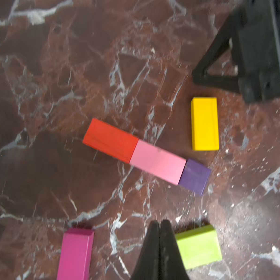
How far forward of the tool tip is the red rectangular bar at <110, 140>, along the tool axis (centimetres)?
10.0 centimetres

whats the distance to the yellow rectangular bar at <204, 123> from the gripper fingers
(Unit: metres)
0.127 metres

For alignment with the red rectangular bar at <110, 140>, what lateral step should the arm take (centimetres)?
left: 5.7 centimetres

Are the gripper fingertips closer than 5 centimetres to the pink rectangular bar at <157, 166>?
no

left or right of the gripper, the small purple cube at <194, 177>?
right

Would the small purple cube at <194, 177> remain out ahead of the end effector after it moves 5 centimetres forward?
yes

